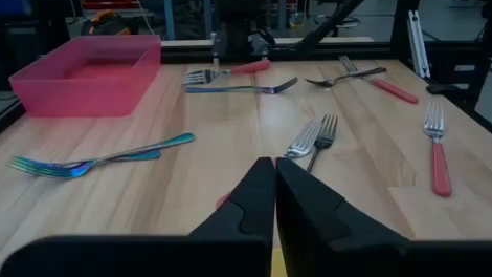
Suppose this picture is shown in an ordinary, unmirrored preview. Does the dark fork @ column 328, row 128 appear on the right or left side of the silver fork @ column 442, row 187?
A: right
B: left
B: left
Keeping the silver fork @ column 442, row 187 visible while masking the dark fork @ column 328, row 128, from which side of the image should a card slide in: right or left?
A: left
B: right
A: left
